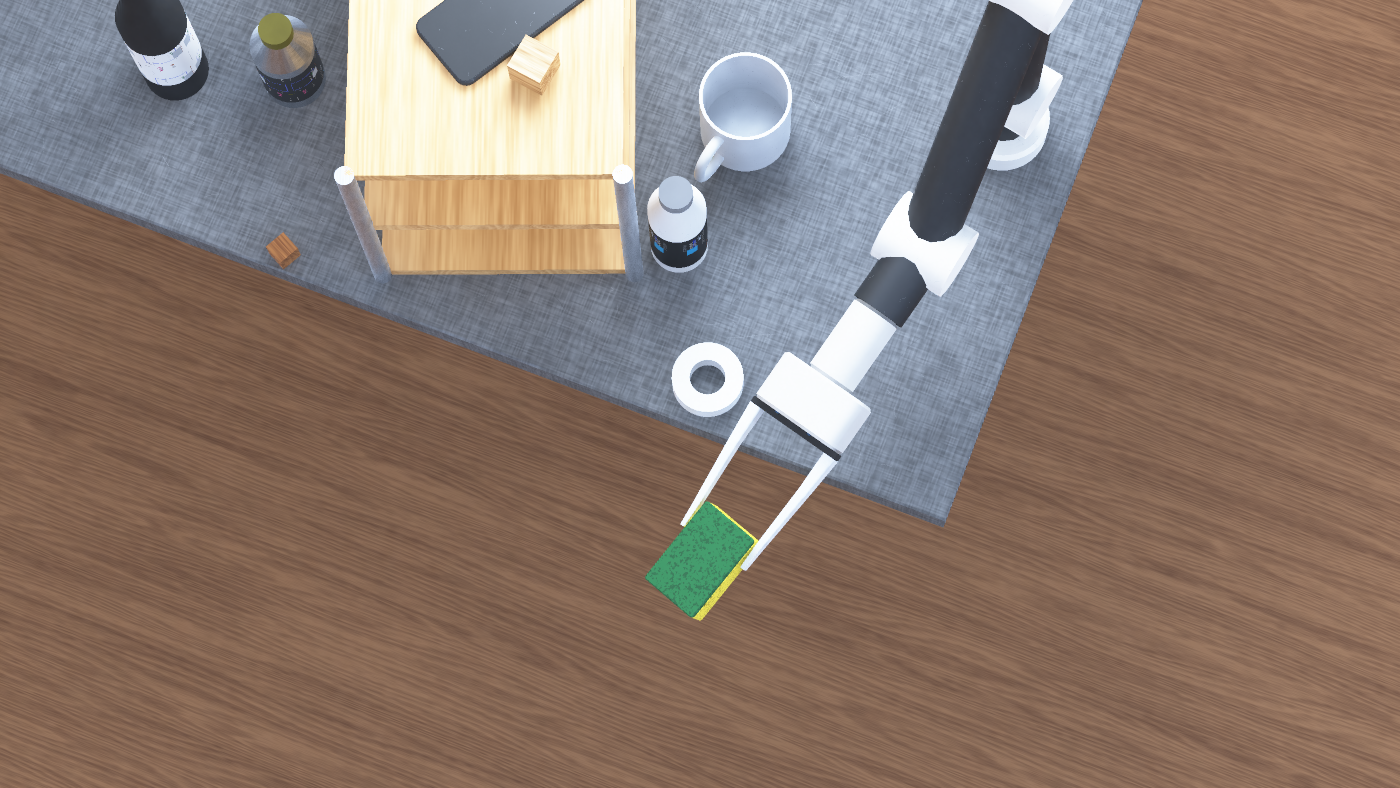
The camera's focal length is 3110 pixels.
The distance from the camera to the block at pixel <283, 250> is 9.2 feet.
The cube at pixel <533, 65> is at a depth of 8.3 feet.
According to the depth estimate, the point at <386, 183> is 8.8 feet from the camera.
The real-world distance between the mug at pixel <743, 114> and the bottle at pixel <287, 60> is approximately 1.4 feet.
